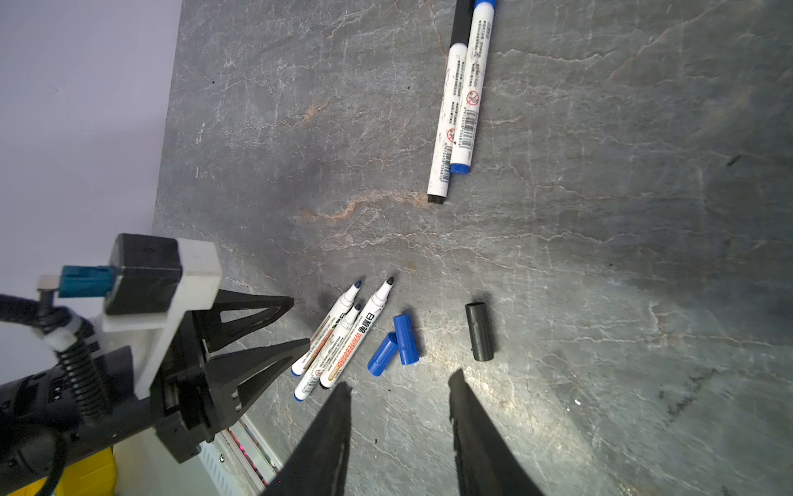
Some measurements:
the on-screen vertical direction for getting the blue pen cap located at (403, 326) to the black pen cap located at (466, 16) is up
Horizontally, the gripper falls on this side of the black pen cap located at (466, 16) in the photo: left
